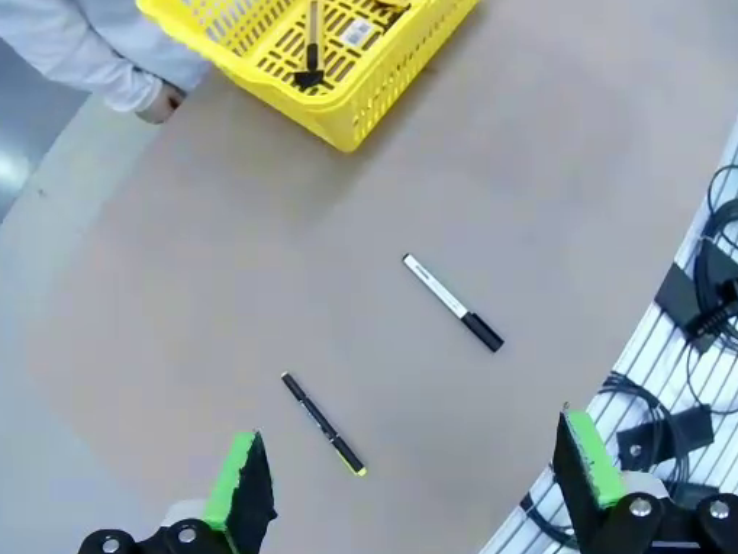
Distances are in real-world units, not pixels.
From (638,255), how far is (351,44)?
0.42 m

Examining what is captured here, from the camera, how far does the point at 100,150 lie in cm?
167.3

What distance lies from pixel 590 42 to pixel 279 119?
1.333ft

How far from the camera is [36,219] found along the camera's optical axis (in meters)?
1.65

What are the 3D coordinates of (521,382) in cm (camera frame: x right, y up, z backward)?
(16.0, -11.0, -52.7)

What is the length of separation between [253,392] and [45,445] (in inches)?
56.37

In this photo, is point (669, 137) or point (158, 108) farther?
point (158, 108)

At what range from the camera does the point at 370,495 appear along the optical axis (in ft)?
1.71

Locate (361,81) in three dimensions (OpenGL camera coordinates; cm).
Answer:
(-0.6, 15.6, -39.9)

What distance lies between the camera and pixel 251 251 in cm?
57.7

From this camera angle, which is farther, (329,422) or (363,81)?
(329,422)

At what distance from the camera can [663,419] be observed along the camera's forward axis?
62.6cm

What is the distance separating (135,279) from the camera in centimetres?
58.5

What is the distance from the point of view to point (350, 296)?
0.56m

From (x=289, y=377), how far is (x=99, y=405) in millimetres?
246

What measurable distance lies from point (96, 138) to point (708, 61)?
1.84 metres

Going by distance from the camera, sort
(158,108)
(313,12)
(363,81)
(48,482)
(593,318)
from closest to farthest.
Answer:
(363,81) < (593,318) < (313,12) < (158,108) < (48,482)

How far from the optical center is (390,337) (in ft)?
1.80

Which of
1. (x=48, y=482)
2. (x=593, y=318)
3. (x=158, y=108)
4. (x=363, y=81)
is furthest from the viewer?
(x=48, y=482)

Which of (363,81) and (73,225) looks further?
(73,225)

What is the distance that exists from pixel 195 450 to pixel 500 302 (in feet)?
1.23

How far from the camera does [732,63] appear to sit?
0.57 m

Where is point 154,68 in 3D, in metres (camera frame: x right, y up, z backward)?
(-0.352, 0.342, -0.765)
